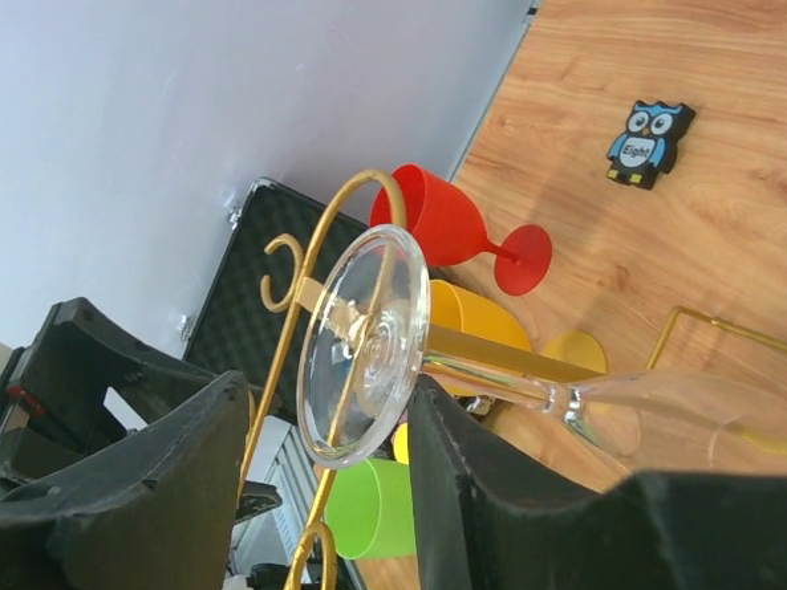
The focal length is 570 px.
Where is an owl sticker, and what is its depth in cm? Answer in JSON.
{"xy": [644, 149], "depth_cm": 47.2}
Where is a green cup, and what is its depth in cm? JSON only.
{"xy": [382, 513], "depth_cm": 43.3}
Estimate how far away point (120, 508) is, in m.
0.069
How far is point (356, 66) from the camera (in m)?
0.694
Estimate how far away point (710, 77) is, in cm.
45.6
